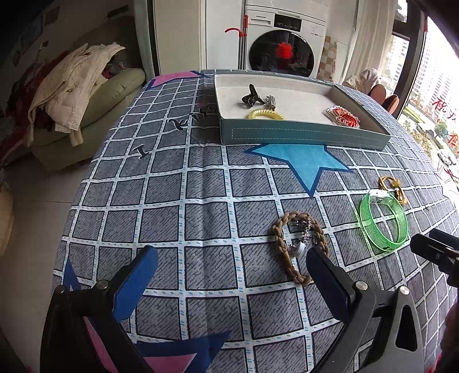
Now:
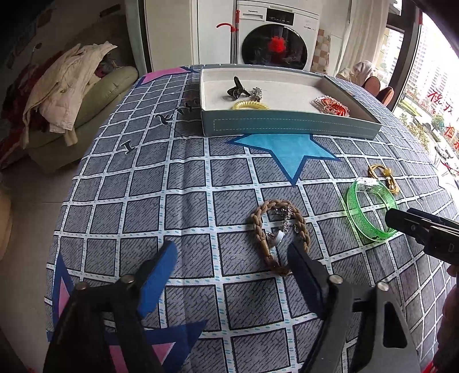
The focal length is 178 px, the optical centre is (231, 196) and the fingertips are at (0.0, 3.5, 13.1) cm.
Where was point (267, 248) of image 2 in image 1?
[289, 259]
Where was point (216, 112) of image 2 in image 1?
[234, 121]
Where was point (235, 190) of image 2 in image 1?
[256, 201]
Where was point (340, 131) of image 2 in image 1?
[352, 142]
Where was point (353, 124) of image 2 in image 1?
[364, 135]
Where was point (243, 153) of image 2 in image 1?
[262, 163]
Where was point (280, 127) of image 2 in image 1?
[296, 138]
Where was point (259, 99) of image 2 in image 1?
[274, 108]
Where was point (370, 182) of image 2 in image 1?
[381, 194]
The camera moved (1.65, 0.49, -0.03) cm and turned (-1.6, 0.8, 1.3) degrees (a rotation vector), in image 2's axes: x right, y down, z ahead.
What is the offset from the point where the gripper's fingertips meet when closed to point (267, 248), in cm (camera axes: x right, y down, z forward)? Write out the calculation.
In image 1: (289, 259)
Lens distortion: too large to triangulate
Estimated depth ≈ 12.4 cm
Right of the camera ≈ 2.6 cm
Down from the camera ≈ 3.8 cm
From the fingertips = (right, down, depth) - fingertips = (2.6, 3.8, 12.4) - (0.0, 3.5, 13.1) = (2.6, 0.3, -0.7) cm
Between the fingers? maybe
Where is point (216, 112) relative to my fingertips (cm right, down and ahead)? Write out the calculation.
In image 1: (234, 121)
Lens distortion: too large to triangulate
Estimated depth ≈ 17.5 cm
Right of the camera ≈ -1.6 cm
Down from the camera ≈ -9.0 cm
From the fingertips = (right, down, depth) - fingertips = (-1.6, -9.0, 17.5) - (0.0, 3.5, 13.1) = (-1.6, -12.5, 4.4) cm
Between the fingers? no
